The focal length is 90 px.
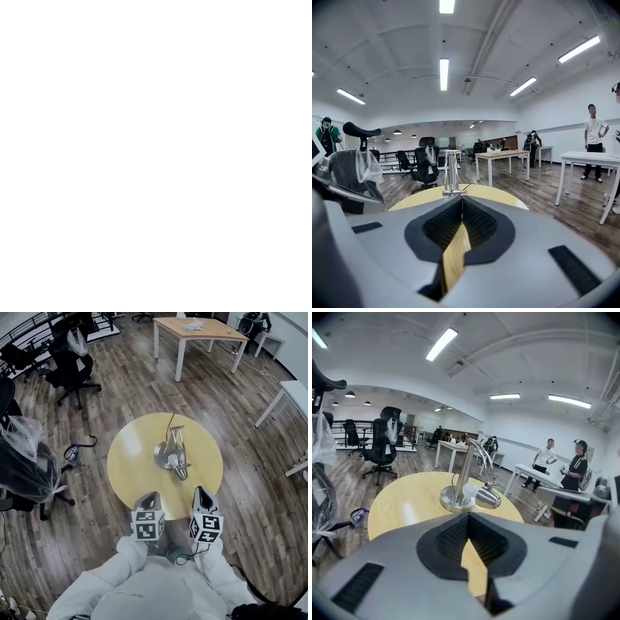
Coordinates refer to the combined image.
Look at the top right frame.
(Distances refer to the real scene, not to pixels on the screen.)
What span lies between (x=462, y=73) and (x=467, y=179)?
3.561m

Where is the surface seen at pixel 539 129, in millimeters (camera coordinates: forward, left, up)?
(3258, -3198, 1055)

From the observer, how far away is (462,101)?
3715 mm

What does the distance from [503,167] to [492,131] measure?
9.146 feet

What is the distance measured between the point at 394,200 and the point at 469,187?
1.841m

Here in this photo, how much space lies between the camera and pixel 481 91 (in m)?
3.615

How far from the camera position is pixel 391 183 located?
2.250m

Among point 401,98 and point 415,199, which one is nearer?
point 415,199

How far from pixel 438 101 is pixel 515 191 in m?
4.162

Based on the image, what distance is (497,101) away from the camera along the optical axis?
4.028 m

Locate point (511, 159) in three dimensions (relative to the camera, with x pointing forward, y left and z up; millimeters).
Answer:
(4705, -2526, -321)

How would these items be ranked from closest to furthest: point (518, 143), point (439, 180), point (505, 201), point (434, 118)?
point (505, 201), point (439, 180), point (434, 118), point (518, 143)

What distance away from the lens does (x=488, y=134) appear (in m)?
5.493

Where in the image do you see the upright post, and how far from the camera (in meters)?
[450,170], 0.321 meters

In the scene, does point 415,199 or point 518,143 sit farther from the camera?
point 518,143

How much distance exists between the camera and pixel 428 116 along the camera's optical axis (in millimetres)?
3471

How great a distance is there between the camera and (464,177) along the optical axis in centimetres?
281.0

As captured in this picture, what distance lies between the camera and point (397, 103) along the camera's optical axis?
10.046ft
